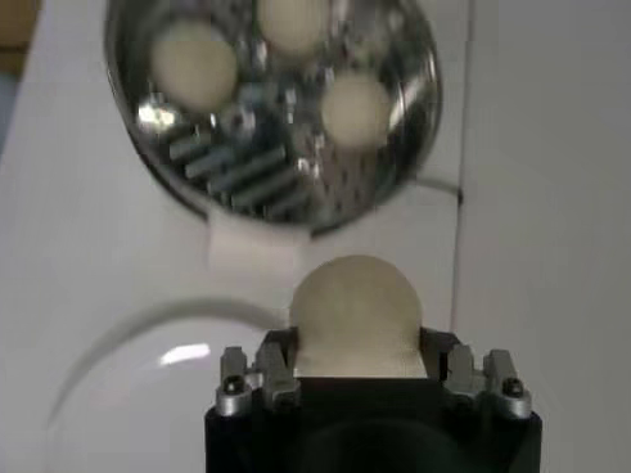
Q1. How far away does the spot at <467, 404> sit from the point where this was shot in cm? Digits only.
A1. 14.5

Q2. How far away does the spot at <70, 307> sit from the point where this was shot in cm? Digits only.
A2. 48.9

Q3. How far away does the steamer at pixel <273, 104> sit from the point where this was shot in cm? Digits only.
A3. 42.7

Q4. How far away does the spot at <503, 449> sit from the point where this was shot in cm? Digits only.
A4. 12.7

